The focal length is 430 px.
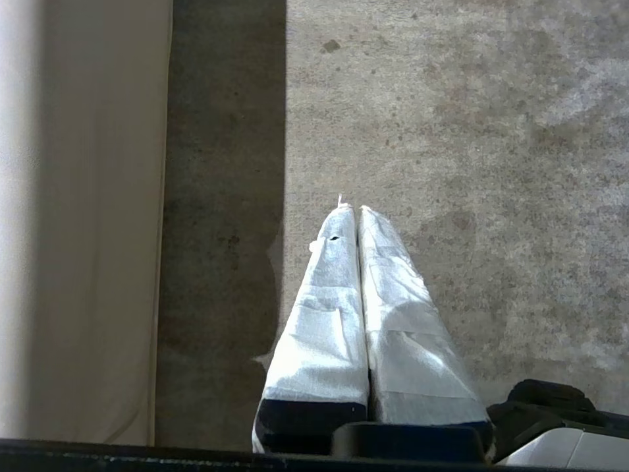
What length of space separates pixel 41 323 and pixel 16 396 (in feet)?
0.117

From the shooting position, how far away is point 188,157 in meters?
0.633

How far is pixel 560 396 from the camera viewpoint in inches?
22.66

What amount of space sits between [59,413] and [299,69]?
560mm

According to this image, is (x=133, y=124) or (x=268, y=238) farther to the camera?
(x=268, y=238)

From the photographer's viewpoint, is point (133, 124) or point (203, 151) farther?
point (203, 151)

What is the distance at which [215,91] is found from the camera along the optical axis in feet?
2.118

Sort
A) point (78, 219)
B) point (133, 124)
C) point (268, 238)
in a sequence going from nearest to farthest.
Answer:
point (78, 219)
point (133, 124)
point (268, 238)

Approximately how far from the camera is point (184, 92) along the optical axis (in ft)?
2.110

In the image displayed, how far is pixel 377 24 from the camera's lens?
668mm

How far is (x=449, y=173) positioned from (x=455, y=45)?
204mm

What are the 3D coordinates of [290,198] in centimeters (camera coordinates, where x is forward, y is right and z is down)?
(63.5, -3.7, -5.5)

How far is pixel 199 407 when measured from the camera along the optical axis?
0.597 m

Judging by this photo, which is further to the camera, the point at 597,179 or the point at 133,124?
the point at 597,179

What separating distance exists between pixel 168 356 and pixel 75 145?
1.392ft

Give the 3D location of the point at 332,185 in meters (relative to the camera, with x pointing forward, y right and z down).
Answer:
(0.639, 0.027, -0.074)

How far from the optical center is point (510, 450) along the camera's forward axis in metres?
0.374

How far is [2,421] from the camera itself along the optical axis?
0.198 metres

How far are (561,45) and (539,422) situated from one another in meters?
0.585

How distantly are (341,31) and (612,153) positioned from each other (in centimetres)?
46.0

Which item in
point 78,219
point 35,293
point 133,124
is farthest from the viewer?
point 133,124

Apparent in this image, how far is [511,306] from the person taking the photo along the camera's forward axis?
2.073 ft

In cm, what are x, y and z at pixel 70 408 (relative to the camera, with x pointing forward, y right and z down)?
(25.1, -14.6, 10.3)
